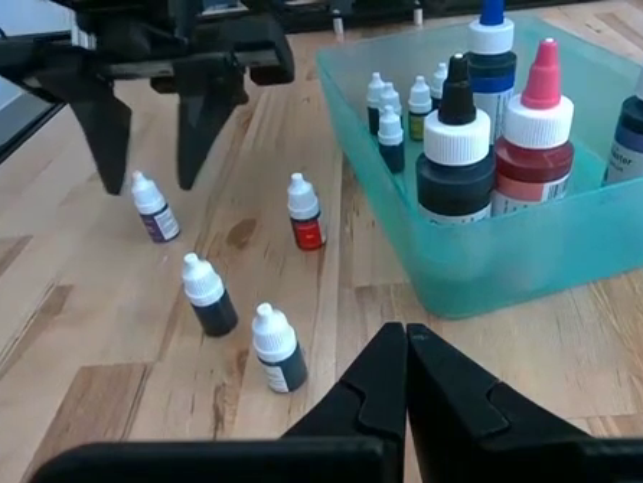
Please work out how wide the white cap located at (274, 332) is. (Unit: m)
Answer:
0.018
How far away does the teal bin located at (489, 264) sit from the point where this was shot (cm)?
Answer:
20.8
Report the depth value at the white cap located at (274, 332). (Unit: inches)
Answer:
7.7
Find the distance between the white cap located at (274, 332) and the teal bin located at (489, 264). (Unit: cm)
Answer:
9.8
